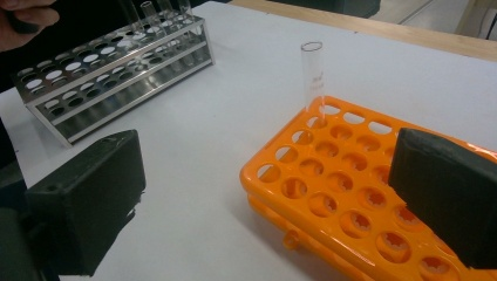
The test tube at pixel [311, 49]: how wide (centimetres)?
1.4 centimetres

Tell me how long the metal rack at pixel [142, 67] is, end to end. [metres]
0.239 metres

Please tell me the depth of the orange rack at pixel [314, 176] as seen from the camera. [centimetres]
18.6 centimetres

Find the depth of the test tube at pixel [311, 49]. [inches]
7.0 inches

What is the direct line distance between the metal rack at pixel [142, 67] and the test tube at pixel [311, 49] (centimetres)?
25.7 centimetres

